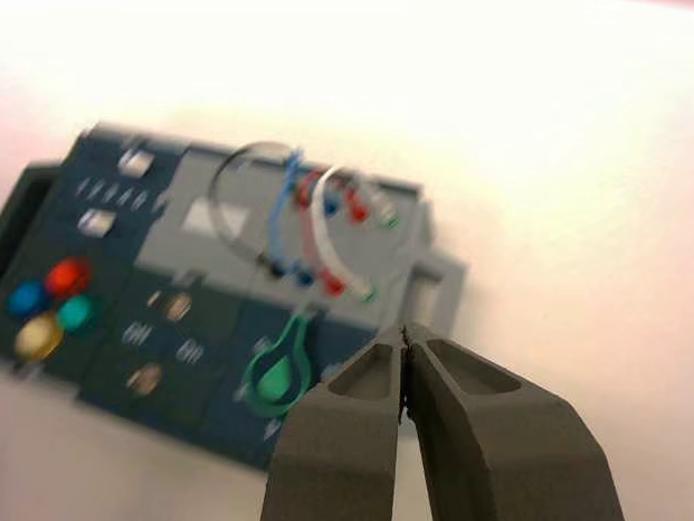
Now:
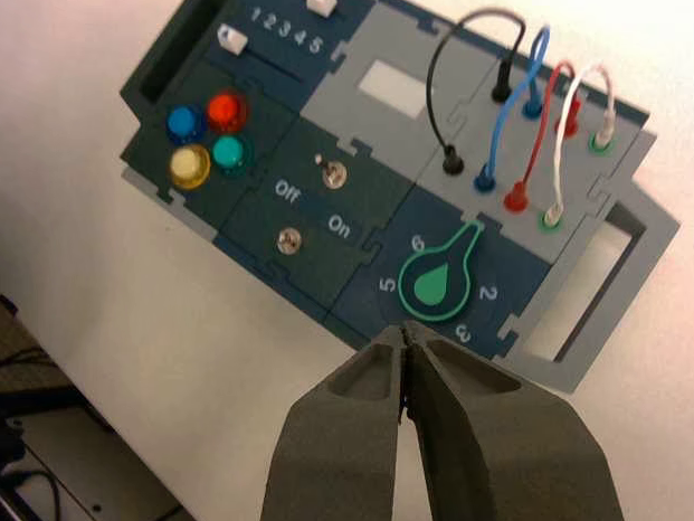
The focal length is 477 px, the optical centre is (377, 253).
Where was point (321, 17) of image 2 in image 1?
[136, 178]
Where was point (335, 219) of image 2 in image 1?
[188, 344]
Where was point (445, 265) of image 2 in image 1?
[283, 359]
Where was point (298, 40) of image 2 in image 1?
[125, 197]
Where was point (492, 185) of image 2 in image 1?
[311, 277]
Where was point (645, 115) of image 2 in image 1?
[414, 189]
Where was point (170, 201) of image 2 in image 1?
[25, 376]
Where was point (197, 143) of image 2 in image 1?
[45, 311]
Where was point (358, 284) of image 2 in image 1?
[219, 398]
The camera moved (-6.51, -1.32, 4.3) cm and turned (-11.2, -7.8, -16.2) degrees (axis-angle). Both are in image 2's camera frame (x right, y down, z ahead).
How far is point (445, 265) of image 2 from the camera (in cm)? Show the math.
Match in image 1: (283, 359)
Lens distortion: small
Without the rotation = (283, 359) rotated by (11.2, 7.8, 16.2) degrees = (338, 244)
Shift in x = 338 - 445 = -107 px
Pixels from centre = 338 - 377 = -39 px
Depth = (focal length * move right - pixels from centre * move ahead) / shift = (477 * (-6.51) - (-39) * 4.3) / (-107) = (-3105.27 - (-167.7)) / (-107) = -2937.57 / (-107) = 27.5 cm
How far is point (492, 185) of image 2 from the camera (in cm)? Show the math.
Match in image 1: (311, 277)
Lens distortion: small
Without the rotation = (311, 277) rotated by (11.2, 7.8, 16.2) degrees = (384, 174)
Shift in x = 384 - 492 = -108 px
Pixels from centre = 384 - 377 = 7 px
Depth = (focal length * move right - pixels from centre * move ahead) / shift = (477 * (-6.51) - 7 * 4.3) / (-108) = (-3105.27 - 30.1) / (-108) = -3135.37 / (-108) = 29.0 cm
